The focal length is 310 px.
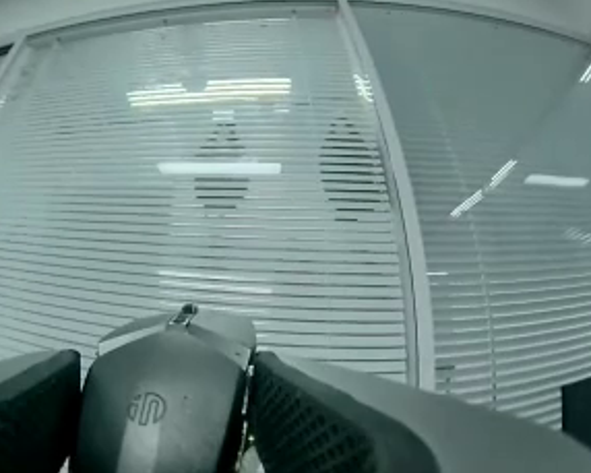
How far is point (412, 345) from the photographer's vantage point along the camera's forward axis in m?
0.64

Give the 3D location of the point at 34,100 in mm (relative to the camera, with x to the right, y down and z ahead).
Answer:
(-846, -465, 736)

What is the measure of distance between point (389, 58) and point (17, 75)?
1344 mm

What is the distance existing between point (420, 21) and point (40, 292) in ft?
4.79

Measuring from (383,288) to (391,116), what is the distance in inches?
16.91

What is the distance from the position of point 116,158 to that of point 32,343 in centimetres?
51.1

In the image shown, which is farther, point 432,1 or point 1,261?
point 432,1

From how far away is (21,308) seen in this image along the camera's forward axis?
0.53 m

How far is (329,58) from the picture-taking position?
917 millimetres

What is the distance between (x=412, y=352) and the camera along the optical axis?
633 millimetres

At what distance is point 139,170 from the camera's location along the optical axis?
697 mm

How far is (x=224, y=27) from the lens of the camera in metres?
0.94

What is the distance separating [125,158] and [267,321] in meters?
0.53

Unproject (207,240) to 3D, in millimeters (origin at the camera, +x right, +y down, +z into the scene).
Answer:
(-184, 11, 660)

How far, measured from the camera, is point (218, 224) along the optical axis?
67.8 centimetres

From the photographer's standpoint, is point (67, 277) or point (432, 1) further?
point (432, 1)

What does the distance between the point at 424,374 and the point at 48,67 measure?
4.726ft

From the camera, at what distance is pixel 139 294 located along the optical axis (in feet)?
1.95

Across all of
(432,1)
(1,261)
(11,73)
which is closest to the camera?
(1,261)

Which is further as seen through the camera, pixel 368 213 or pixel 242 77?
pixel 242 77

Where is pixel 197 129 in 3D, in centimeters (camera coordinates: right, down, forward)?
(-24.3, -28.2, 76.3)

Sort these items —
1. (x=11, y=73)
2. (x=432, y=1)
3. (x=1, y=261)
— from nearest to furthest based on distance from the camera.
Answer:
1. (x=1, y=261)
2. (x=11, y=73)
3. (x=432, y=1)

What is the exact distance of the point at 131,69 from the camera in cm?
82.5
